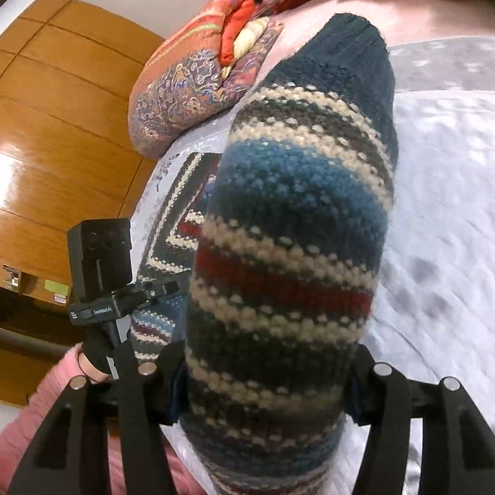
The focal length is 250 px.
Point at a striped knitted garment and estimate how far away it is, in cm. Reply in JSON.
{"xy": [284, 281], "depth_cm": 7.0}
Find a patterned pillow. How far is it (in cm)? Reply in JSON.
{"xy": [178, 90], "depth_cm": 46.5}
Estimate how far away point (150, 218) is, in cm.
66.3
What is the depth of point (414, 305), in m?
0.192
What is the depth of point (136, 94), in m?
0.538
